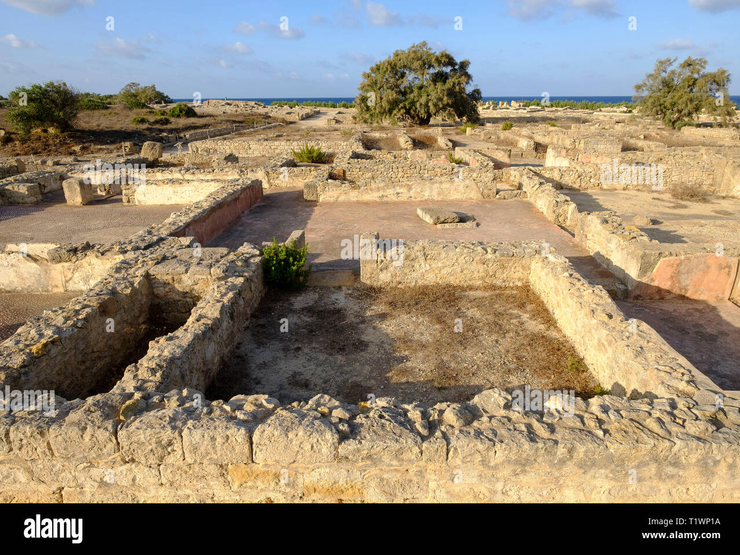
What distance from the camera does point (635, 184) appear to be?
1505cm

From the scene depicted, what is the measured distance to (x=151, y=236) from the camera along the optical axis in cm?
828

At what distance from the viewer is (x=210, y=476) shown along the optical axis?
10.3 feet

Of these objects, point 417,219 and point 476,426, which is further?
point 417,219

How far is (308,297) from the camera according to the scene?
283 inches

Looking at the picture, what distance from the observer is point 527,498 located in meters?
3.13

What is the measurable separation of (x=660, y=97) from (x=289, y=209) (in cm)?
2799

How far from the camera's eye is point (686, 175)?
48.5 feet

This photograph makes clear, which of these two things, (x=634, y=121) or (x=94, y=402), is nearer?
(x=94, y=402)

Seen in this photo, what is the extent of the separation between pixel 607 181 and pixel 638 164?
1319 mm

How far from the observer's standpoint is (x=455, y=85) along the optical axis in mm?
28882

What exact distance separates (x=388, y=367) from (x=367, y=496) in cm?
218

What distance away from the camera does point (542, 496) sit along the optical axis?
10.2 ft

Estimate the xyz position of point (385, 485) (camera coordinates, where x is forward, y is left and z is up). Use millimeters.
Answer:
(3099, -107, -1417)

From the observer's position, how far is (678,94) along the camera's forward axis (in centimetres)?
2794

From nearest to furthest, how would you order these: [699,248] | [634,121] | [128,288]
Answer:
[128,288] < [699,248] < [634,121]

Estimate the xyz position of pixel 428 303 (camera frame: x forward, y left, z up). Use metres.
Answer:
(6.80, -0.87, -0.39)

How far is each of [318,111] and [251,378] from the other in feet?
172

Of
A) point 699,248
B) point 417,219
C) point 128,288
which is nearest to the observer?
point 128,288

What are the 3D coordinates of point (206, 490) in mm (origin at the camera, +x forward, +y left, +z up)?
(3167, 1136, -1478)

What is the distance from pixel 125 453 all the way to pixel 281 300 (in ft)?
13.3

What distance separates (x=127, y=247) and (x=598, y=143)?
1919cm

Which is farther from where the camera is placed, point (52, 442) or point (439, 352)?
point (439, 352)
